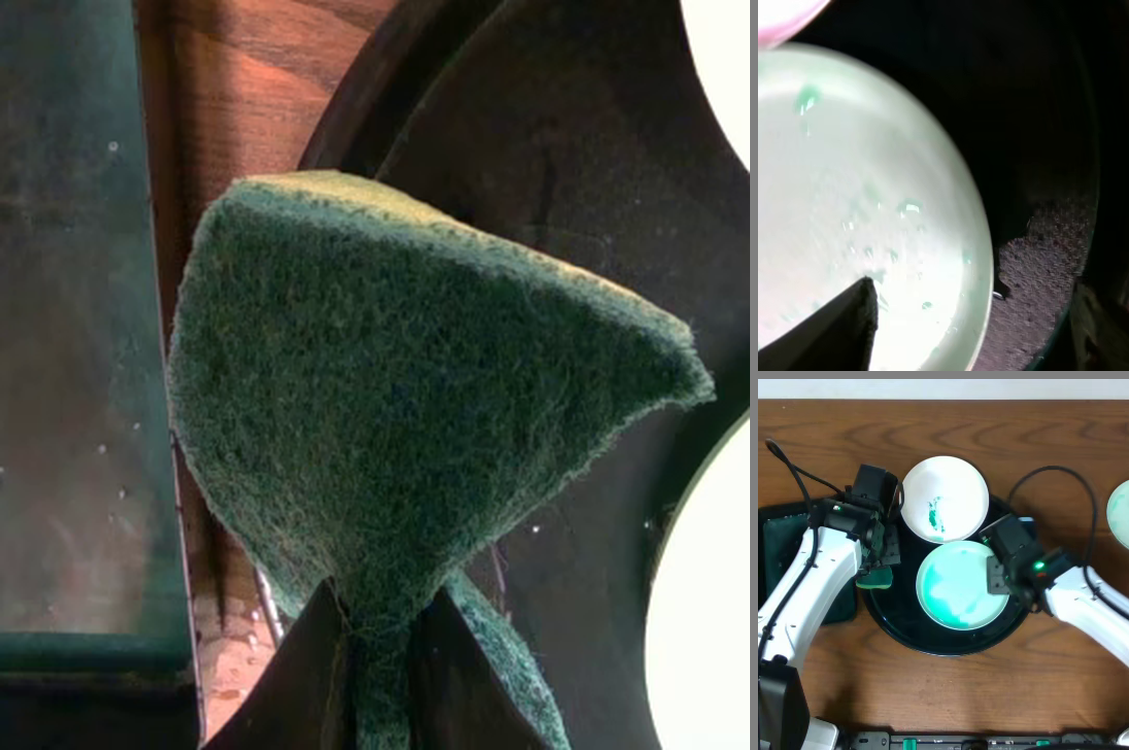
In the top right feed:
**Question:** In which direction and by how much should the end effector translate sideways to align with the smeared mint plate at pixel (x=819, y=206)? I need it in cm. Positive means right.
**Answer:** -7.2

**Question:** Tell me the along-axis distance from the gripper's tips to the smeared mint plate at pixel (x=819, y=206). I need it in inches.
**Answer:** 2.7

